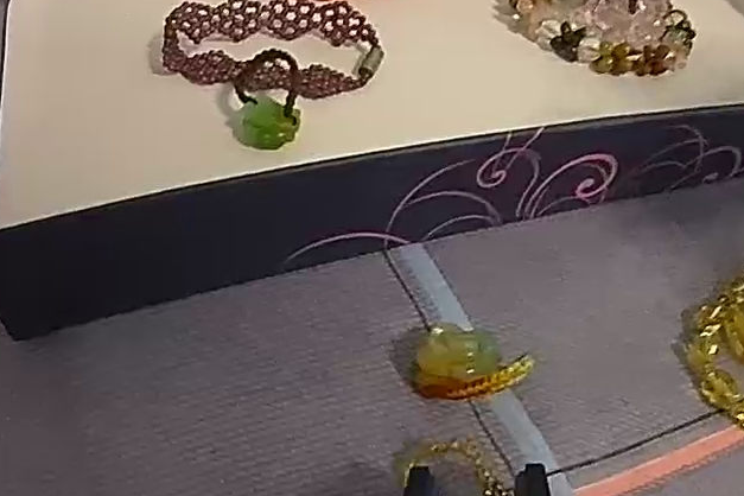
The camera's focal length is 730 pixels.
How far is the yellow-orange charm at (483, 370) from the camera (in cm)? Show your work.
Real size ≈ 2.3 cm
Edges: (413, 355), (522, 379)
Size in pixels = √((522 - 413)² + (379 - 355)²) = 112 px
Depth = focal length × real size / size in pixels = 730 × 2.3 / 112 = 15.0 cm
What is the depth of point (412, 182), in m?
0.155
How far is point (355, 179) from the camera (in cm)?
14.6
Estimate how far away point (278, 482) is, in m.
0.129
